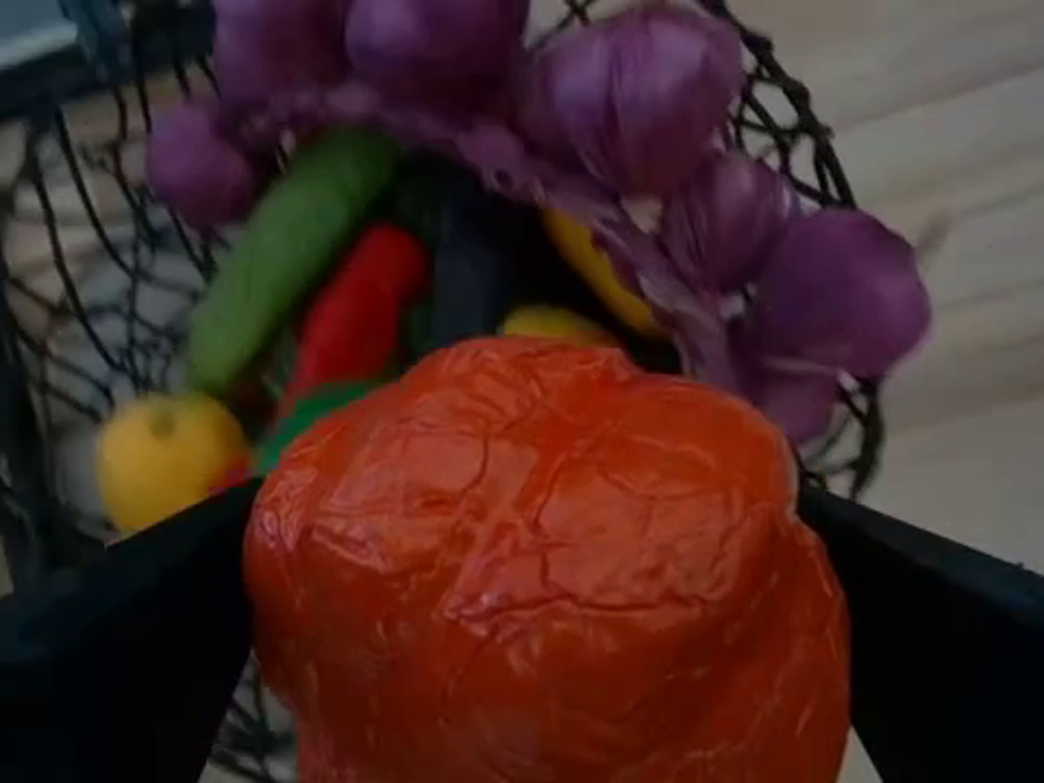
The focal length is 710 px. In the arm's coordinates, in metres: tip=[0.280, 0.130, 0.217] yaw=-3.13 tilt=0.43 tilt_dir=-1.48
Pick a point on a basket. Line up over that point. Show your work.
Basket: pixel (75, 275)
Going straight down, the gripper lands at: (539, 520)
Error right in the picture ~ -0.216 m
Error up in the picture ~ 0.100 m
Picture right, in the arm's axes = (cos(yaw), sin(yaw)) = (cos(-3.13), sin(-3.13)) = (-1.000, -0.012)
Picture up, in the arm's axes = (-sin(yaw), cos(yaw)) = (0.012, -1.000)
Move = error right * picture right + error up * picture up = -0.216 * (-1.000, -0.012) + 0.100 * (0.012, -1.000) = (0.217, -0.097) m
New position = tip + move = (0.280, 0.130) + (0.217, -0.097) = (0.497, 0.033) m
Length of the move = sqrt(0.217**2 + (-0.097)**2) = 0.238 m
Lined up already (within 0.02 m)? 0.238 >= 0.02, so no
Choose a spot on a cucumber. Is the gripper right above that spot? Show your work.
Cucumber: pixel (318, 203)
Going straight down, the gripper lands at: (539, 520)
Error right in the picture ~ -0.073 m
Error up in the picture ~ 0.103 m
Picture right, in the arm's axes = (cos(yaw), sin(yaw)) = (cos(-3.13), sin(-3.13)) = (-1.000, -0.012)
Picture up, in the arm's axes = (-sin(yaw), cos(yaw)) = (0.012, -1.000)
Move = error right * picture right + error up * picture up = -0.073 * (-1.000, -0.012) + 0.103 * (0.012, -1.000) = (0.074, -0.102) m
New position = tip + move = (0.280, 0.130) + (0.074, -0.102) = (0.354, 0.028) m
Length of the move = sqrt(0.074**2 + (-0.102)**2) = 0.126 m
Lined up (within 0.02 m)? 0.126 >= 0.02, so no
